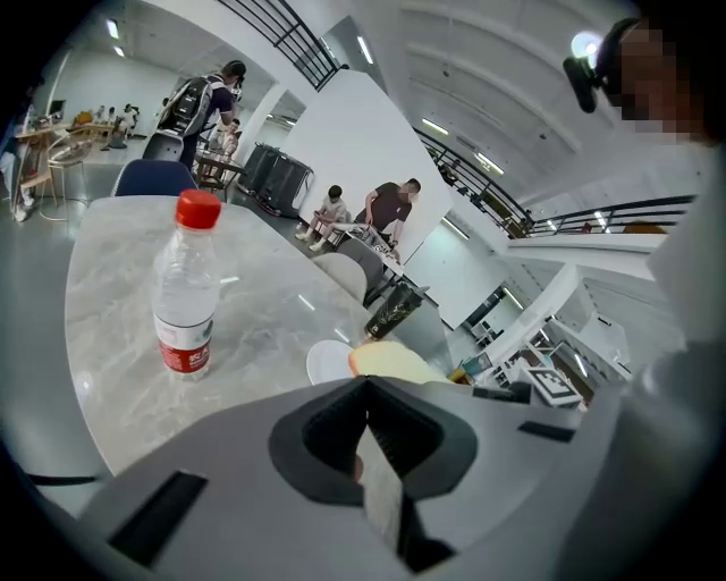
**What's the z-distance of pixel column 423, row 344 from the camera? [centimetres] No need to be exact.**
Roughly 258 centimetres.

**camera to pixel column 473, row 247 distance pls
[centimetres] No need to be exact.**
Roughly 423 centimetres.

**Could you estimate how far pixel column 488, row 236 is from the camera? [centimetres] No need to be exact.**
Roughly 345 centimetres.

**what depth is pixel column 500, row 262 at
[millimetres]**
Roughly 4106 millimetres.

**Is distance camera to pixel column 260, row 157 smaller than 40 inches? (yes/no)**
No.

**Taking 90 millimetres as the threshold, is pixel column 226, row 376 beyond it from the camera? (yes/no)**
Yes.

